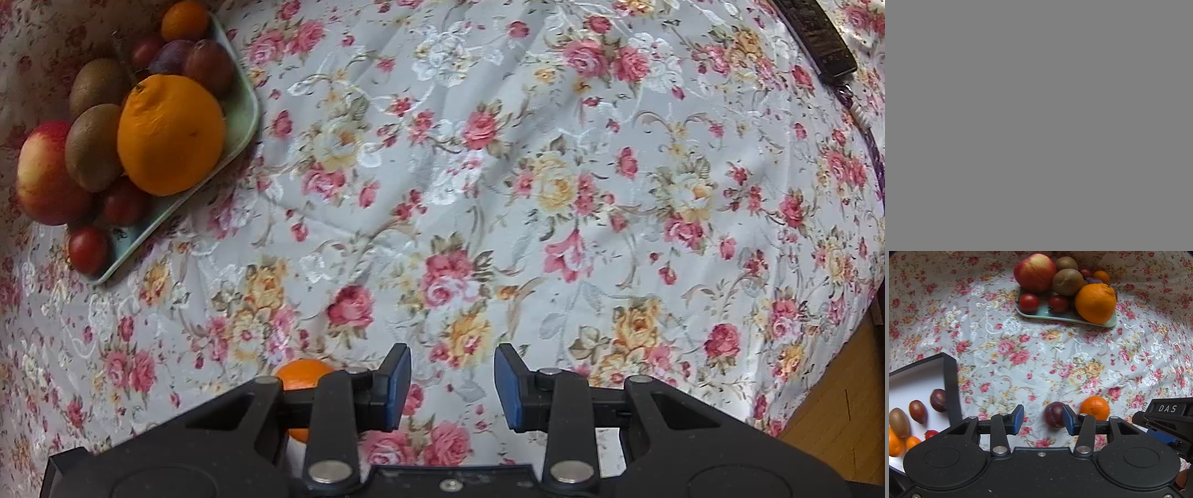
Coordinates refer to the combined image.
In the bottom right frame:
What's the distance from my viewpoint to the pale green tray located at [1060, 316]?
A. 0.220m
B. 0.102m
A
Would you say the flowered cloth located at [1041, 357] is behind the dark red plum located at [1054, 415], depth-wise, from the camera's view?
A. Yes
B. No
A
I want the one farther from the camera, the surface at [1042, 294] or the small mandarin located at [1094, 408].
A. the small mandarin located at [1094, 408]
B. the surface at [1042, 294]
B
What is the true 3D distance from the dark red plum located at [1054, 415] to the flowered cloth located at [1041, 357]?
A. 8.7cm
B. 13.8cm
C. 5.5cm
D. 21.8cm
A
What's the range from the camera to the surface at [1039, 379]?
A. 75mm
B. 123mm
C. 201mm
C
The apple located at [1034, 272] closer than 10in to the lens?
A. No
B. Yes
B
